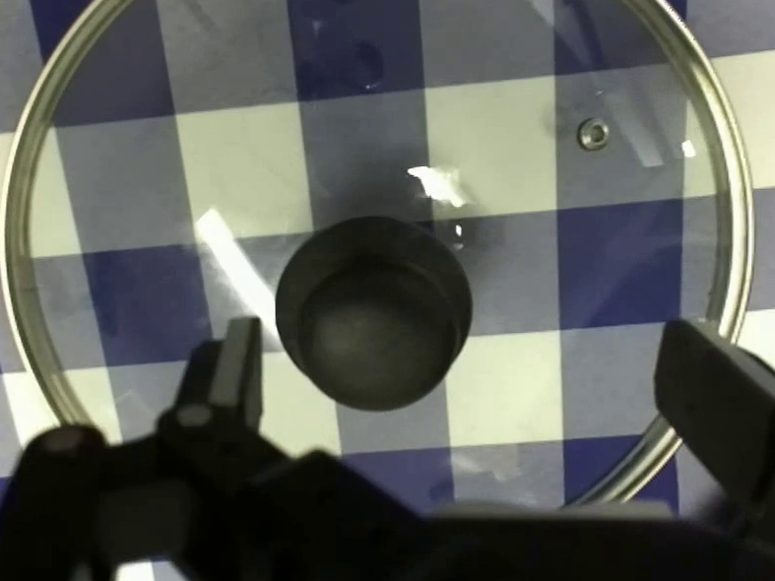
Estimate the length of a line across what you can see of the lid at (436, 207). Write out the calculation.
True size ≈ 23.8 cm
Edge pixels: (6, 207), (749, 207)
Size in the image = 749 − 6 = 743 px
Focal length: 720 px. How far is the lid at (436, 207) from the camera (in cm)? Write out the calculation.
Distance = focal length × true size / size in the image = 720 × 23.8 / 743 = 23.1 cm
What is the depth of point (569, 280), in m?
0.240
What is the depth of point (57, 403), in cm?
26.2
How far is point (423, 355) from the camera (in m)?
0.188
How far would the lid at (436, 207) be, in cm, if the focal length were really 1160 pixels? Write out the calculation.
Distance = focal length × true size / size in the image = 1160 × 23.8 / 743 = 37.2 cm
